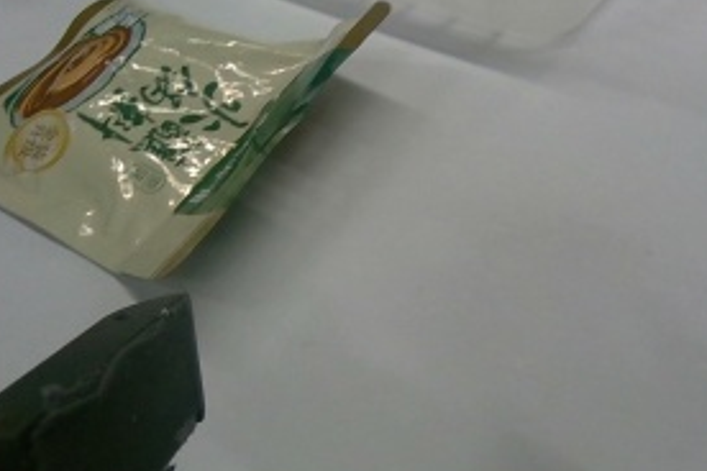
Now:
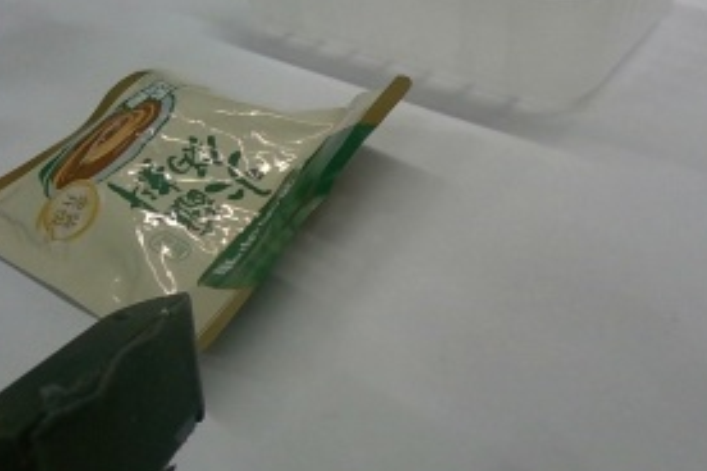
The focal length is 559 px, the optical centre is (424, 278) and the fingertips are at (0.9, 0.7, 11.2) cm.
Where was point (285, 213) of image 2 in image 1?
[259, 143]
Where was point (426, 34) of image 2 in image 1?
out of view
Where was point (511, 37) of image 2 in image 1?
out of view
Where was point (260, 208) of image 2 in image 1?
[236, 139]
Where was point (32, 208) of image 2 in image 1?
out of view
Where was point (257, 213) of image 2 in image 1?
[233, 144]
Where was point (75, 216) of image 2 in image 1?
[45, 147]
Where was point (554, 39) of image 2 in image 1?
out of view
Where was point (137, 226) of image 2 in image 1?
[109, 157]
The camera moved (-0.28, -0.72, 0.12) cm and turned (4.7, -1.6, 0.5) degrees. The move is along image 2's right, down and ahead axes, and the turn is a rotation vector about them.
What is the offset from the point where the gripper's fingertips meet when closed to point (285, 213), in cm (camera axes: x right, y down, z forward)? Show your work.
Match in image 1: (259, 143)
Lens distortion: small
With the camera's turn undone = (259, 143) rotated by (-4.7, 1.6, -0.5) degrees = (277, 193)
Disparity in y = 193 - 213 = -20 px
Pixels from centre = 193 - 278 = -85 px
Depth = (focal length * move down - pixels from centre * move ahead) / disparity = (559 * (-0.72) - (-85) * 0.12) / (-20) = (-402.48 - (-10.2)) / (-20) = -392.28 / (-20) = 19.6 cm
Right of the camera = (x - centre x) * depth / focal length = (285 - 424) * 19.6 / 559 = -4.9 cm
Down from the camera = (y - centre y) * depth / focal length = (213 - 278) * 19.6 / 559 = -2.3 cm
Offset = (right, down, depth) - fingertips = (-4.9, -2.3, 19.6) - (0.9, 0.7, 11.2) = (-5.8, -3.0, 8.4) cm
Between the fingers? no
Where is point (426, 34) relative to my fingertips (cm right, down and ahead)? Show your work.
Match in image 1: out of view, so can't triangulate
Depth: about 25.6 cm
Right of the camera = (x - centre x) * depth / focal length = (426 - 424) * 25.6 / 559 = 0.1 cm
Down from the camera = (y - centre y) * depth / focal length = (34 - 278) * 25.6 / 559 = -11.2 cm
Offset = (right, down, depth) - fingertips = (0.1, -11.2, 25.6) - (0.9, 0.7, 11.2) = (-0.8, -11.9, 14.4) cm
Between the fingers? no
